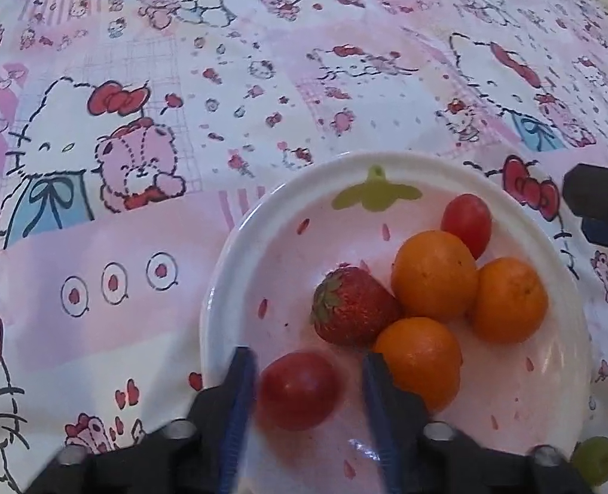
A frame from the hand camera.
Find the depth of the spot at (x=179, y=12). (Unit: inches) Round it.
approx. 10 inches
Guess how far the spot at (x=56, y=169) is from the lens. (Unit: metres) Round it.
approx. 0.16 metres
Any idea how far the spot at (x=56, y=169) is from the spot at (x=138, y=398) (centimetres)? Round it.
approx. 12 centimetres
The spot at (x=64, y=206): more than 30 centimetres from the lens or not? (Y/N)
N
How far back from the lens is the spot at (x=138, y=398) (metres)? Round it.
approx. 0.13 metres
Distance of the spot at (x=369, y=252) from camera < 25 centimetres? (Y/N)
Y
